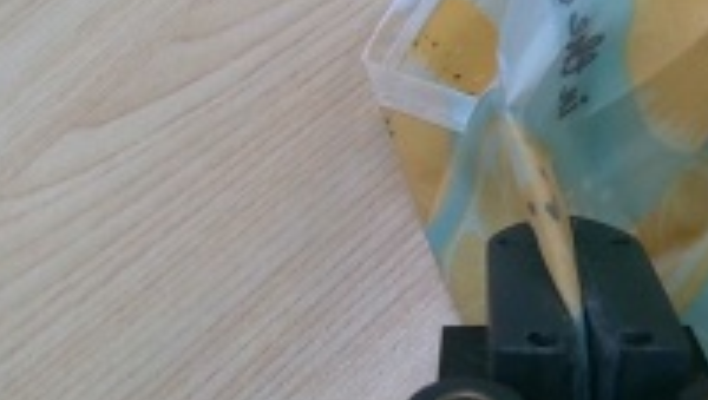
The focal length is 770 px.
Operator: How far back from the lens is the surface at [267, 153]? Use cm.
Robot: It's 17.0 centimeters away.
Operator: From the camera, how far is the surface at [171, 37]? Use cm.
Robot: Depth: 19.1 centimeters.
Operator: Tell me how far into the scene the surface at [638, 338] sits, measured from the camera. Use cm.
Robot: Roughly 7.3 centimeters.
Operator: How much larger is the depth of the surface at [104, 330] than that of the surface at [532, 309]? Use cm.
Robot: 8.3 centimeters behind.
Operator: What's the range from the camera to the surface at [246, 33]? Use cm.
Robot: 18.5 centimeters, roughly.
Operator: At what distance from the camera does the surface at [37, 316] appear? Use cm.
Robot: I'd say 17.1 centimeters.
